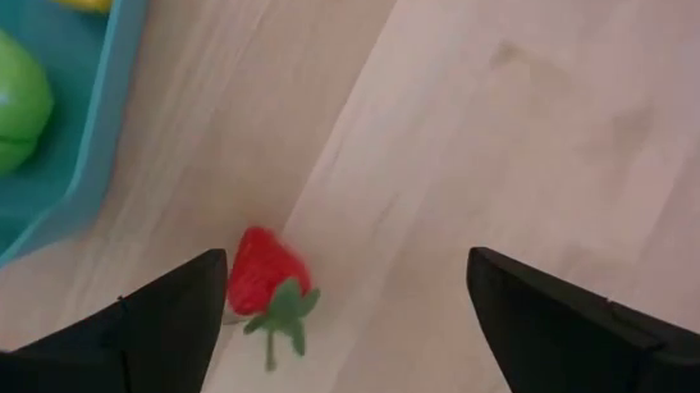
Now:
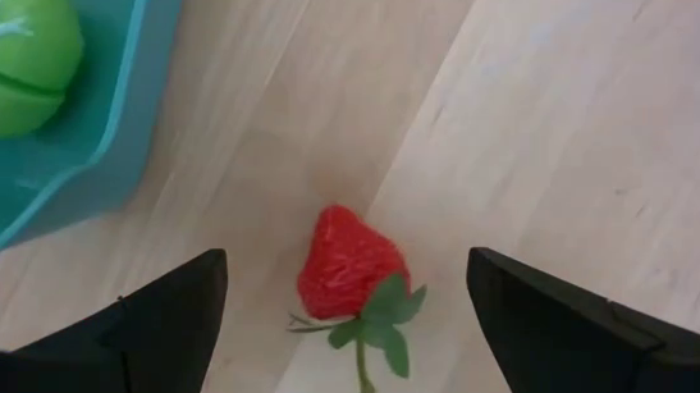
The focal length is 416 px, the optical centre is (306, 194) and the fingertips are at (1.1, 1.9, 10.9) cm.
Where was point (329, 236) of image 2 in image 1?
[248, 251]
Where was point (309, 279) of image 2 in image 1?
[232, 284]
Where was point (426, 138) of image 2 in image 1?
[328, 171]
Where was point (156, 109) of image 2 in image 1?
[114, 150]
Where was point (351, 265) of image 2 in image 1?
[261, 273]
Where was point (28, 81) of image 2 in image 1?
[10, 136]
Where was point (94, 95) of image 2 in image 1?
[60, 139]
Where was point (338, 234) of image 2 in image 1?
[254, 250]
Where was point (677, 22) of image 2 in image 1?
[510, 89]
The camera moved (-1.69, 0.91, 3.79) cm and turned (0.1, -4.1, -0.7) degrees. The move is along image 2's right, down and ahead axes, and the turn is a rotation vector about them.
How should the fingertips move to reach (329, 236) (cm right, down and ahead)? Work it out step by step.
Same point in image 1: (248, 251)
Lens distortion: small
With the camera's turn undone = (248, 251) rotated by (-0.1, 4.1, 0.7) degrees = (277, 251)
Shift in x = 277 − 329 = -52 px
Pixels from centre = 277 − 306 = -29 px
Depth = (focal length × move right − pixels from centre × move ahead) / shift = (416 × (-1.69) − (-29) × 3.79) / (-52) = (-703.04 − (-109.91)) / (-52) = -593.13 / (-52) = 11.4 cm
Right of the camera = (x − centre x) × depth / focal length = (329 − 306) × 11.4 / 416 = 0.6 cm
Down from the camera = (y − centre y) × depth / focal length = (236 − 194) × 11.4 / 416 = 1.2 cm
Offset = (right, down, depth) − fingertips = (0.6, 1.2, 11.4) − (1.1, 1.9, 10.9) = (-0.5, -0.7, 0.5) cm
Would closing now pinch that exact spot? maybe
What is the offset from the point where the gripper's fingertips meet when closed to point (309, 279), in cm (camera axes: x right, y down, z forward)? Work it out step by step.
Same point in image 1: (232, 284)
Lens distortion: small
With the camera's turn undone = (232, 284) rotated by (-0.1, 4.1, 0.7) degrees = (261, 283)
Shift in x = 261 − 309 = -48 px
Pixels from centre = 261 − 306 = -45 px
Depth = (focal length × move right − pixels from centre × move ahead) / shift = (416 × (-1.69) − (-45) × 3.79) / (-48) = (-703.04 − (-170.55)) / (-48) = -532.49 / (-48) = 11.1 cm
Right of the camera = (x − centre x) × depth / focal length = (309 − 306) × 11.1 / 416 = 0.1 cm
Down from the camera = (y − centre y) × depth / focal length = (279 − 194) × 11.1 / 416 = 2.3 cm
Offset = (right, down, depth) − fingertips = (0.1, 2.3, 11.1) − (1.1, 1.9, 10.9) = (-1.0, 0.4, 0.2) cm
Would closing now pinch that exact spot? yes
